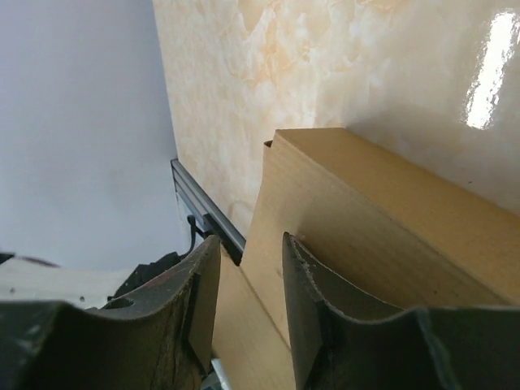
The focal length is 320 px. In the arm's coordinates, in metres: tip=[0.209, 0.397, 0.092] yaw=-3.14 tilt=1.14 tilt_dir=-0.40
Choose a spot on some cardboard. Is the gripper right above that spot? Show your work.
Cardboard: at (401, 231)
Where the gripper would land: (284, 231)
Gap right in the image ≈ 0.054 m
Gap up in the image ≈ 0.032 m
Image right, in the arm's axes = (cos(yaw), sin(yaw)) = (cos(-3.14), sin(-3.14)) = (-1.000, -0.002)
Image up, in the arm's axes = (-sin(yaw), cos(yaw)) = (0.002, -1.000)
Move = gap right * image right + gap up * image up = 0.054 * (-1.000, -0.002) + 0.032 * (0.002, -1.000) = (-0.054, -0.032) m
Goal = tip + move = (0.209, 0.397) + (-0.054, -0.032) = (0.155, 0.365) m
Distance to move = sqrt((-0.054)^2 + (-0.032)^2) = 0.063 m
Lined up (within 0.02 m)? 0.063 >= 0.02, so no
